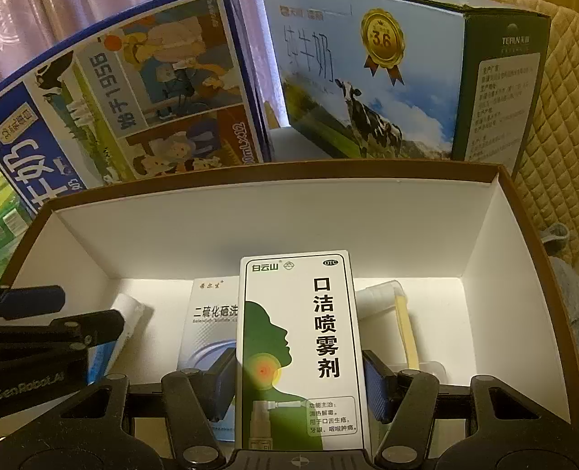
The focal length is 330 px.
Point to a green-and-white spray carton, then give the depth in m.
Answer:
[301,325], 0.133 m

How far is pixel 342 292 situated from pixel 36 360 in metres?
0.126

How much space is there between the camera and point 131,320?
0.269 metres

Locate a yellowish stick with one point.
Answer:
(405, 325)

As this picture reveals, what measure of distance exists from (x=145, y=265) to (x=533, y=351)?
299 mm

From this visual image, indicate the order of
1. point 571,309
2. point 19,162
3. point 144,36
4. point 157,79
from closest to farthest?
1. point 144,36
2. point 157,79
3. point 19,162
4. point 571,309

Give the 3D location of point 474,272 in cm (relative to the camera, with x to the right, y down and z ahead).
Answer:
(13.7, 2.5, 22.5)

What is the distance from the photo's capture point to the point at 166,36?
209 mm

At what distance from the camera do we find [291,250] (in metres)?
0.252

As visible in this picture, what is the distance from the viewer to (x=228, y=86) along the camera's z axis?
0.250m

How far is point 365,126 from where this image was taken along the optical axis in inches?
11.49

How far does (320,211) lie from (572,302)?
0.479 meters

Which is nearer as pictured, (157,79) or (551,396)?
(551,396)

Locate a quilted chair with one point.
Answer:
(573, 98)

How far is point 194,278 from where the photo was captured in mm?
294

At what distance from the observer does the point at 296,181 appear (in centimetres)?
20.3

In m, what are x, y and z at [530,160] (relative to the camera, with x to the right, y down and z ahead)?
(0.365, -0.127, 0.418)

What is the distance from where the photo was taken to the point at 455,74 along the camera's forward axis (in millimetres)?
172

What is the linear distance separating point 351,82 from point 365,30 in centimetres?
5.8

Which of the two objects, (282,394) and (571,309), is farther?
(571,309)
